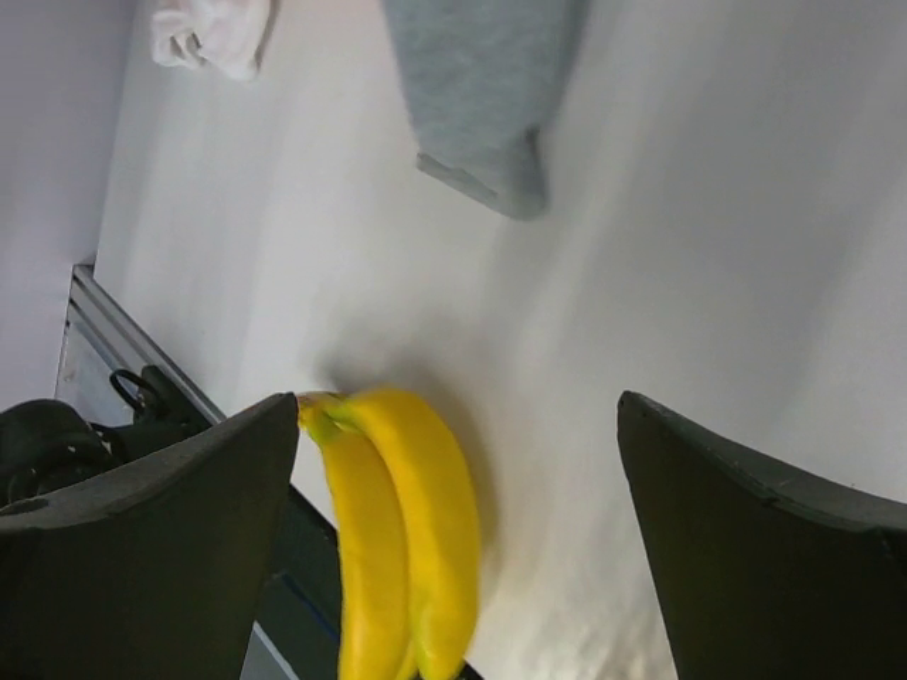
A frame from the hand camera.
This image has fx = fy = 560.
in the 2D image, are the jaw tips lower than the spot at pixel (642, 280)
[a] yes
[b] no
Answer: a
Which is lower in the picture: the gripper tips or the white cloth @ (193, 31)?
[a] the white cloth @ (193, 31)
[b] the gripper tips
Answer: b
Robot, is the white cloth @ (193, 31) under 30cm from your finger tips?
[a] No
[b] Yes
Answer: a
